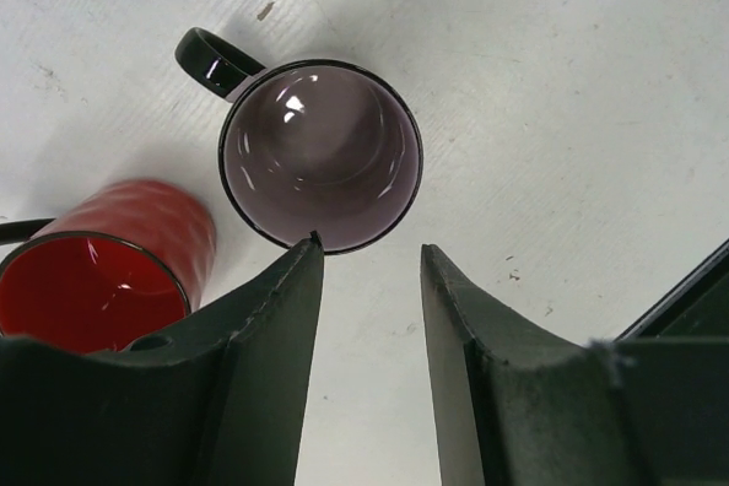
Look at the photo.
Which sideways move, left or right, gets the gripper away from the mauve mug at (320, 154)?
right
Look at the red mug at (106, 274): is the mauve mug at (320, 154) to its left or its right in the photo?
right
Compared with the mauve mug at (320, 154), is the red mug at (106, 274) down or up in the picture?
down
